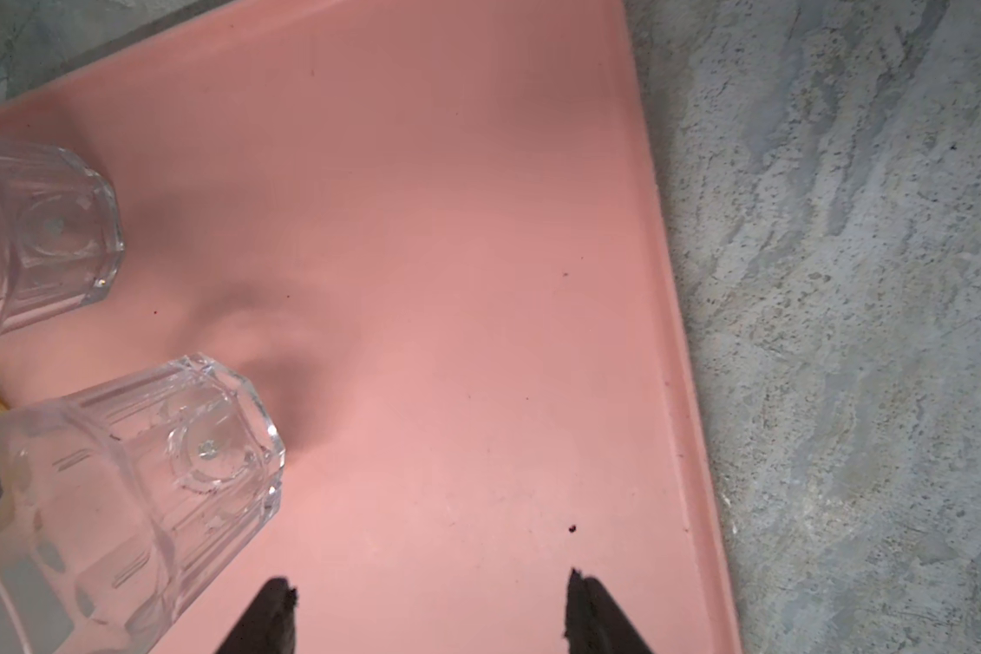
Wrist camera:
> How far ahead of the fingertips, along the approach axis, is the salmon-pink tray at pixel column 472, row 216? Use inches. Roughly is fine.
The salmon-pink tray at pixel column 472, row 216 is 5 inches ahead.
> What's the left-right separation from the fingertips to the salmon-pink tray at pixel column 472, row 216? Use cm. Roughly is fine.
Maybe 2 centimeters right.
